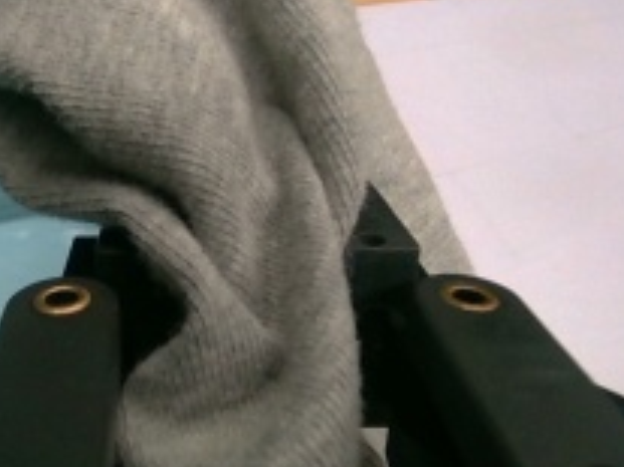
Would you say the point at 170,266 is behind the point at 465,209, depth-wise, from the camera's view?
no
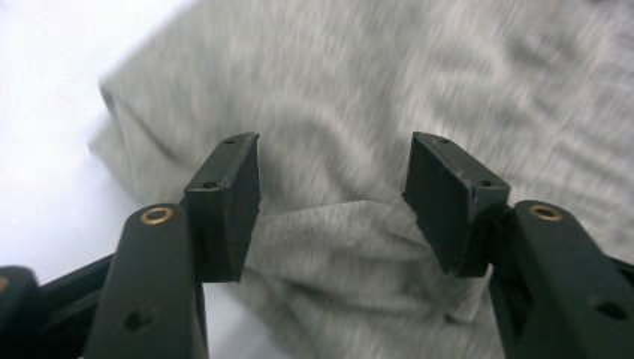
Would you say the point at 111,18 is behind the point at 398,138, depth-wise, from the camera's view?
yes
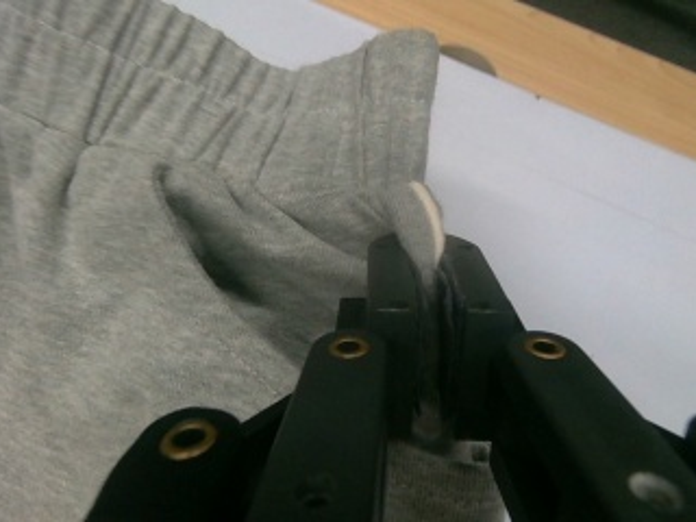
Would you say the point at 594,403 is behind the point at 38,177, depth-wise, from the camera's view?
no
